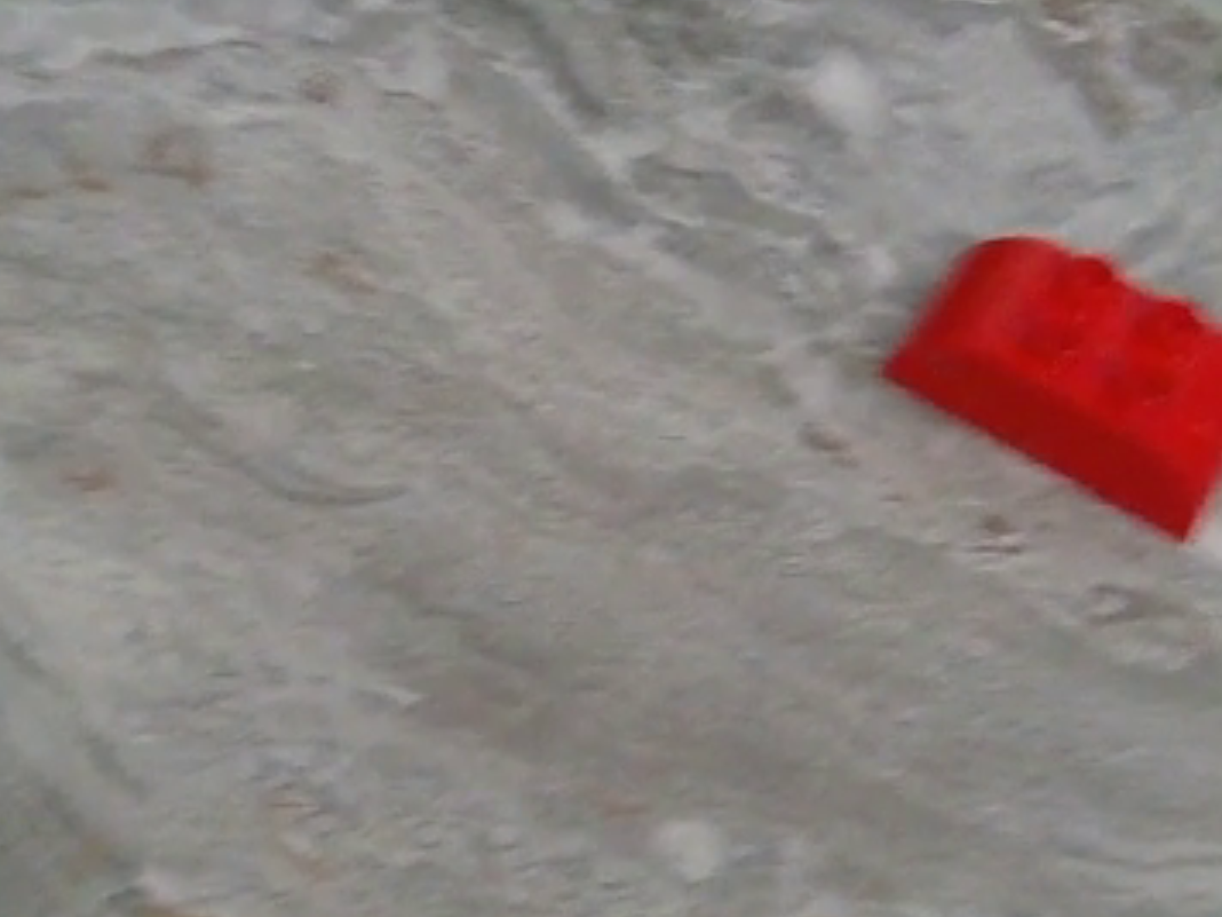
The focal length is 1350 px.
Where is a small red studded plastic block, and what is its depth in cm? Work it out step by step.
Pixel: (1076, 379)
Opposite edges: (1033, 459), (1132, 282)
Size in the image = sqrt((1132 - 1033)^2 + (459 - 282)^2) = 203 px
Actual size: about 3.6 cm
Distance = focal length * actual size / size in the image = 1350 * 3.6 / 203 = 23.9 cm
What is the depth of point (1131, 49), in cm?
29.6
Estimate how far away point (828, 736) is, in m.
0.225
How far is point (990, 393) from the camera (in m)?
0.242
